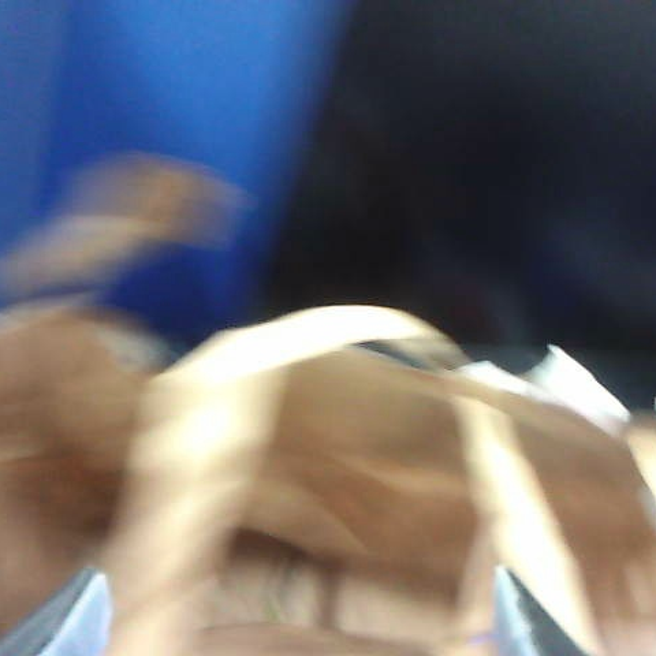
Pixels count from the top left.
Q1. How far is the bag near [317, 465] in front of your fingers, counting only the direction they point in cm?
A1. It's 18.1 cm.

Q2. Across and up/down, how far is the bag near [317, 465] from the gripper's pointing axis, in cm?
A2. Shift 1.3 cm to the left and 13.7 cm down.

